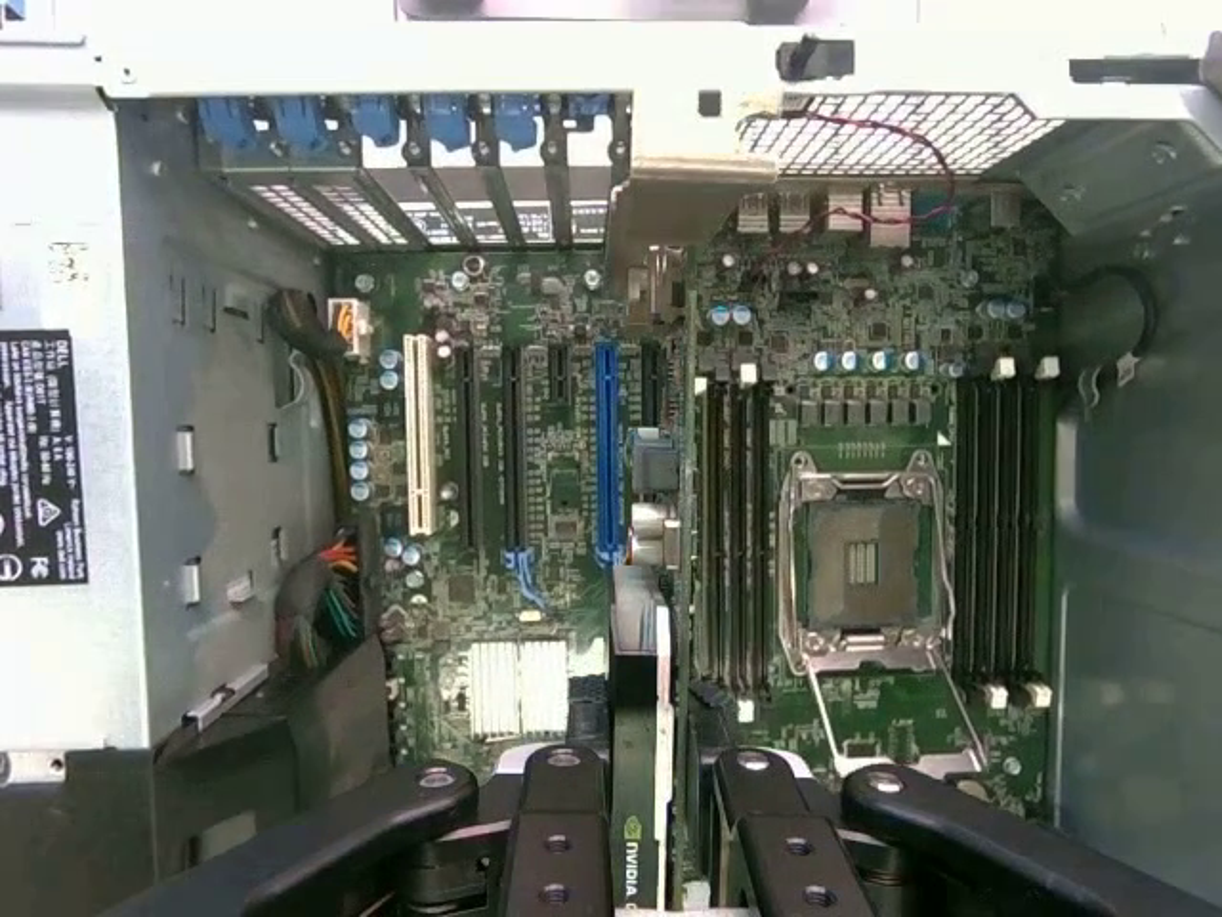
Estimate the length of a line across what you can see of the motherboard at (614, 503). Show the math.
Actual size ≈ 31.5 cm
Edges: (356, 503), (1049, 503)
Size in the image = 1049 − 356 = 693 px
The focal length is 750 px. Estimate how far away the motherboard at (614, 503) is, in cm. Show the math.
Depth = focal length × actual size ÷ size in the image = 750 × 31.5 ÷ 693 = 34.1 cm
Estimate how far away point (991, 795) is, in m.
0.353
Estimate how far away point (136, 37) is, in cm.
17.8
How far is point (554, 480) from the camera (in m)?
0.337
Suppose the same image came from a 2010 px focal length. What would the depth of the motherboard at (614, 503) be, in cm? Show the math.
Depth = focal length × actual size ÷ size in the image = 2010 × 31.5 ÷ 693 = 91.4 cm
